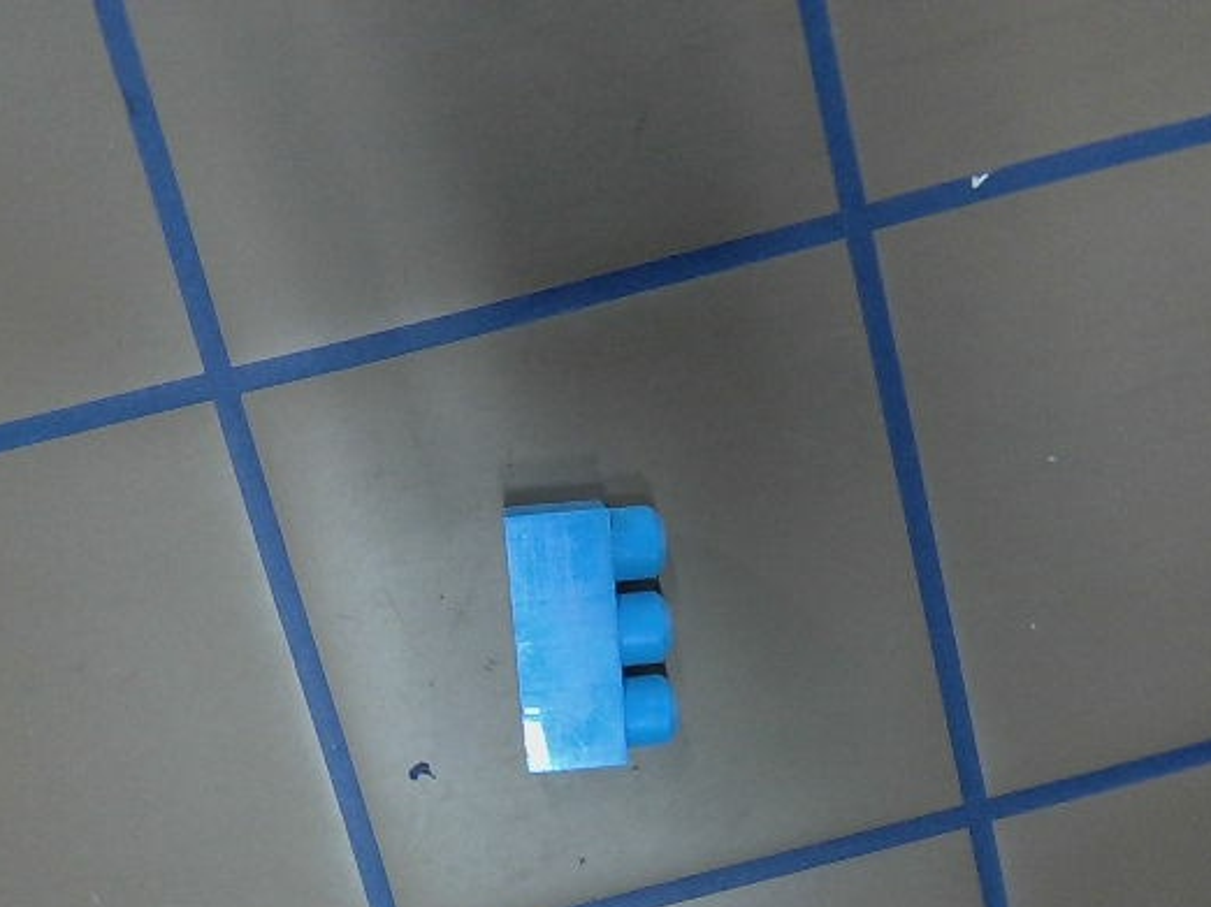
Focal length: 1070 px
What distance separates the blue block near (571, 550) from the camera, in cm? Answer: ~37.0 cm.
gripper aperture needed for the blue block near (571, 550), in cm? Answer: ~5.6 cm.
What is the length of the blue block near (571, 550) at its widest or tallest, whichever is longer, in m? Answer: ~0.096 m.
